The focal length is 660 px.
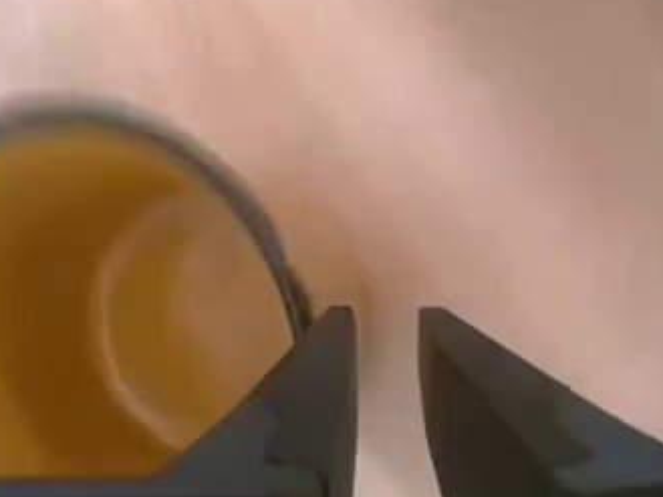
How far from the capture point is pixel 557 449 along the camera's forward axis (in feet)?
0.21

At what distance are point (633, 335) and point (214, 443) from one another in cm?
15.9

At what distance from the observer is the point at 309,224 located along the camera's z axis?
8.23 inches

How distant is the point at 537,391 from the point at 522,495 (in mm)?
12

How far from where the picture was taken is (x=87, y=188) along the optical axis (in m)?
0.17

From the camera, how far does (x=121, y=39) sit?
22.3 centimetres

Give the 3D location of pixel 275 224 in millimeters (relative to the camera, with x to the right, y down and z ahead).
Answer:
(-18, -8, 211)

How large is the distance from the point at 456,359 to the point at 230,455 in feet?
0.12

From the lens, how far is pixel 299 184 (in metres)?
0.21

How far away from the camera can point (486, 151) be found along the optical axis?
19.6 centimetres

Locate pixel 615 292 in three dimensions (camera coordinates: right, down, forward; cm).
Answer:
(8.2, 1.3, 18.9)

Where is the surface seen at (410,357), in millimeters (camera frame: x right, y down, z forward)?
(24, 34, 203)

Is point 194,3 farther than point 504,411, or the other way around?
point 194,3

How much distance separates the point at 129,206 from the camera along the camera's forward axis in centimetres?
19.5

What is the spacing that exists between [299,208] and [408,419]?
0.07 meters

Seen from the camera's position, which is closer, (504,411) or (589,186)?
(504,411)

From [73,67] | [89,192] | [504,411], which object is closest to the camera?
[504,411]

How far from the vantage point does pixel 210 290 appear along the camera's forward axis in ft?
0.69

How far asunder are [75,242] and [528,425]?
0.16 metres

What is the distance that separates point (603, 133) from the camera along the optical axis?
0.618 ft

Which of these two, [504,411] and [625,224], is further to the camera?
[625,224]

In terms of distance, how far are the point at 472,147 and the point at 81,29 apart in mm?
141

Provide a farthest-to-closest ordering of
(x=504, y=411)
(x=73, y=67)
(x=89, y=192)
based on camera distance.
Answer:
1. (x=73, y=67)
2. (x=89, y=192)
3. (x=504, y=411)
